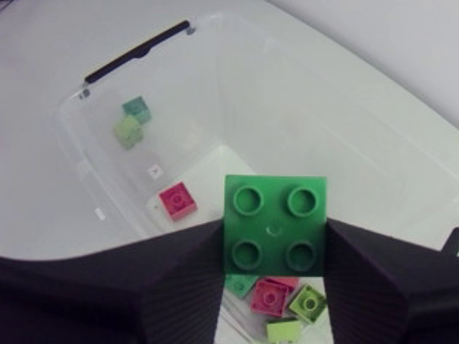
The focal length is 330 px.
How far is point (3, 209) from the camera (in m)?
0.33
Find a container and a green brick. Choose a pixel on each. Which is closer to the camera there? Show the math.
Container: pixel (306, 99), depth ≈ 27.7 cm
Green brick: pixel (274, 225), depth ≈ 9.4 cm
Depths: 9.4 < 27.7
Answer: green brick
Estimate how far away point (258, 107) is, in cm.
32.7
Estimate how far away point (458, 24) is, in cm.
39.7
